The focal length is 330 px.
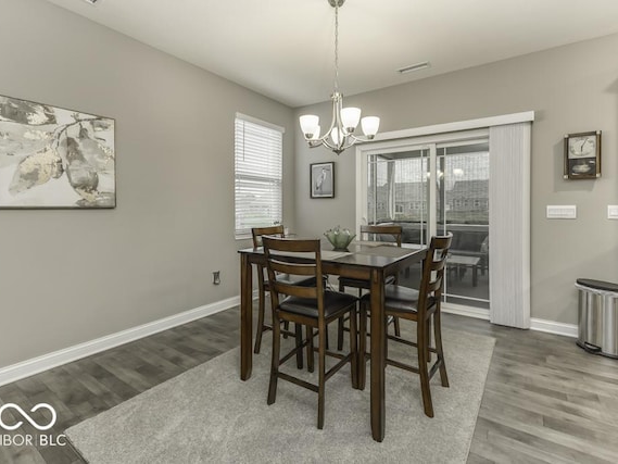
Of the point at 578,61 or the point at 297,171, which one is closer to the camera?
the point at 578,61

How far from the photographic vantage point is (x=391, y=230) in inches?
125

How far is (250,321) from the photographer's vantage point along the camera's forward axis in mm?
2378

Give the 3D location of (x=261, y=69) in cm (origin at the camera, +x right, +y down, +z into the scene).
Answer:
(-53, -182, 370)

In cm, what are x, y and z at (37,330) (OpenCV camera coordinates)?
(-207, 75, 254)

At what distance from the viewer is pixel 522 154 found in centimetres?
326

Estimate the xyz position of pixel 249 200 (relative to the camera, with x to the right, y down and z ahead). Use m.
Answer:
(-0.80, -0.42, 4.43)

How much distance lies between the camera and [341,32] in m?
2.91

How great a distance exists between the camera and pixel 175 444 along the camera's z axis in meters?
1.72

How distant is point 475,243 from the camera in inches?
147

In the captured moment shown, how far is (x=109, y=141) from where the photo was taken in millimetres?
2904

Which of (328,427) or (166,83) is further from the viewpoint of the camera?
(166,83)

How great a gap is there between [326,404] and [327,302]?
629 mm

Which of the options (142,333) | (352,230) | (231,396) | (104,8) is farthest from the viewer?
(352,230)

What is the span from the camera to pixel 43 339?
2.58 m

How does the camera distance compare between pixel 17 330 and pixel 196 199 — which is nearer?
pixel 17 330

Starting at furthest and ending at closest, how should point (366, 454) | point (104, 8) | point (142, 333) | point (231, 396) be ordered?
point (142, 333) > point (104, 8) > point (231, 396) > point (366, 454)

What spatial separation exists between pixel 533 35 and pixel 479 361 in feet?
9.50

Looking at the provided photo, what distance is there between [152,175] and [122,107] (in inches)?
25.6

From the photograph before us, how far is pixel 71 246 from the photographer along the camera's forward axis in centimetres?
272

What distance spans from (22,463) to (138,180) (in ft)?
7.37

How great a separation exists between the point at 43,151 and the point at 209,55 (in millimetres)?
1786

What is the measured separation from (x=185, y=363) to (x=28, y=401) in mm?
953
